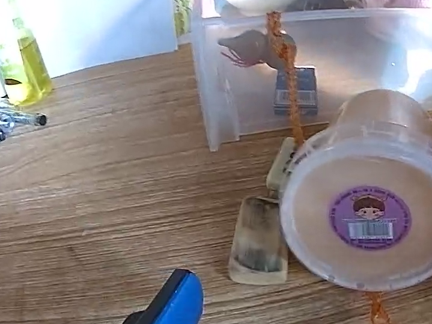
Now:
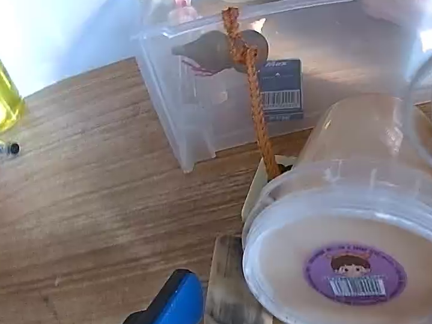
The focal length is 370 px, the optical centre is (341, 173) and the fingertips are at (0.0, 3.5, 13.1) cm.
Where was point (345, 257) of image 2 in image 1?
[366, 199]
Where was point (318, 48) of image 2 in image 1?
[332, 59]
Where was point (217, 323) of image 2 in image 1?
[241, 265]
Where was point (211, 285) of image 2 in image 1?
[236, 236]
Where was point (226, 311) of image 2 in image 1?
[250, 255]
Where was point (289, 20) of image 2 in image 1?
[311, 31]
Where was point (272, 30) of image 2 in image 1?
[301, 36]
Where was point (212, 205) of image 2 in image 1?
[238, 177]
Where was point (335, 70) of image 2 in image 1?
[345, 79]
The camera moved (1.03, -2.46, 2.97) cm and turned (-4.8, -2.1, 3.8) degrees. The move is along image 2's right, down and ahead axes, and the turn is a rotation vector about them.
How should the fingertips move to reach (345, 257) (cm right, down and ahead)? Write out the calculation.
In image 1: (366, 199)
Lens distortion: small
Without the rotation = (366, 199) rotated by (4.8, 2.1, -3.8) degrees = (380, 166)
Shift in y = 166 - 257 = -91 px
Pixels from centre = 166 - 173 = -7 px
Depth = (focal length × move down - pixels from centre × move ahead) / shift = (370 × (-2.46) - (-7) × 2.97) / (-91) = (-910.2 - (-20.79)) / (-91) = -889.41 / (-91) = 9.8 cm
Right of the camera = (x - centre x) × depth / focal length = (345 - 341) × 9.8 / 370 = 0.1 cm
Down from the camera = (y - centre y) × depth / focal length = (257 - 173) × 9.8 / 370 = 2.2 cm
Offset = (right, down, depth) - fingertips = (0.1, 2.2, 9.8) - (0.0, 3.5, 13.1) = (0.1, -1.3, -3.3) cm
Between the fingers? no
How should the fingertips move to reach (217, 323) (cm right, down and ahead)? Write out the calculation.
In image 1: (241, 265)
Lens distortion: too large to triangulate
Depth ≈ 11.5 cm
Right of the camera ≈ -4.3 cm
Down from the camera ≈ 5.2 cm
Offset = (right, down, depth) - fingertips = (-4.3, 5.2, 11.5) - (0.0, 3.5, 13.1) = (-4.3, 1.7, -1.6) cm
Between the fingers? maybe
